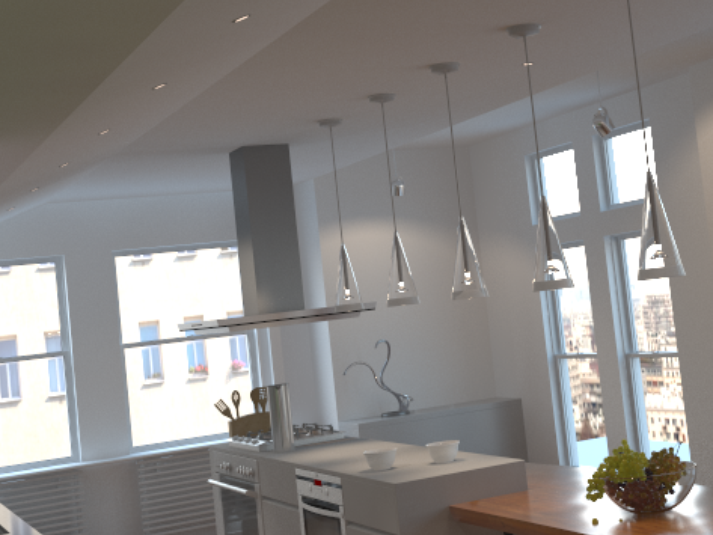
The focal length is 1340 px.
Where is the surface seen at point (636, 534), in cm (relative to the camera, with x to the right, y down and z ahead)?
(93, 89, 442)

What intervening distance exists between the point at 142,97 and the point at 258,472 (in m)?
2.98

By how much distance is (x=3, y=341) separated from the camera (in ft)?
32.4

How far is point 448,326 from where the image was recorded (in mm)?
10341

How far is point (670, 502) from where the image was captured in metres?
4.68

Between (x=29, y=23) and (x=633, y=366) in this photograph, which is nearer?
(x=29, y=23)

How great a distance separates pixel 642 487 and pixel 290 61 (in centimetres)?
208

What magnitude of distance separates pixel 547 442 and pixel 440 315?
4.30 feet

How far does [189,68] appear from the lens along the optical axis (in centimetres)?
451

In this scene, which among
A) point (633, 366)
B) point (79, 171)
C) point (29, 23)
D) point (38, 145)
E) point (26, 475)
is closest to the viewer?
point (29, 23)

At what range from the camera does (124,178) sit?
8719 millimetres

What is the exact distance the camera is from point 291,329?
34.1ft

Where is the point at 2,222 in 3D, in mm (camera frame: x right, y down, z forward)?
(-2472, -330, 9789)

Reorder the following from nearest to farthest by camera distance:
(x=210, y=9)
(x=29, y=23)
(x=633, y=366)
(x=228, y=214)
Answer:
(x=29, y=23) < (x=210, y=9) < (x=633, y=366) < (x=228, y=214)

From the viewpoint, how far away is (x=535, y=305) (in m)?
9.71

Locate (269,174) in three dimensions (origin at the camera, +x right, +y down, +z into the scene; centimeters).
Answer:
(-49, -53, 770)

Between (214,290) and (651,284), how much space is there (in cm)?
355

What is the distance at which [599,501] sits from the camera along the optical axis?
5.17 meters

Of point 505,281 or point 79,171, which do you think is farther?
point 505,281

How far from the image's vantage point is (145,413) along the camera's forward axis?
1015 centimetres

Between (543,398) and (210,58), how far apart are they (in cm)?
582

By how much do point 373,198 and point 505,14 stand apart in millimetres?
5544
